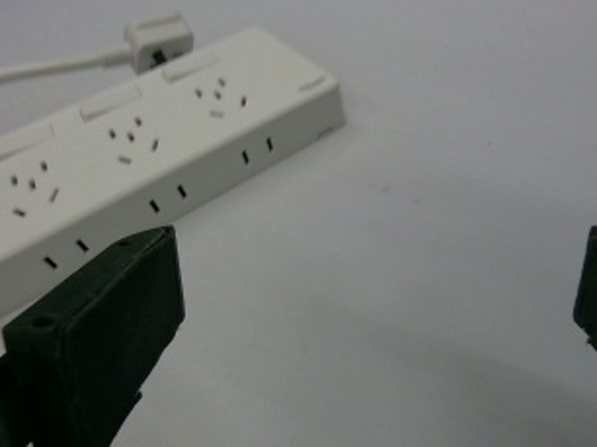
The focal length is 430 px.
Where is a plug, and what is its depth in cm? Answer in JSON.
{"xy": [159, 36], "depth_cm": 23.8}
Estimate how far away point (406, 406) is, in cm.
12.5
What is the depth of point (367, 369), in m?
0.13
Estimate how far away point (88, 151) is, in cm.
18.7
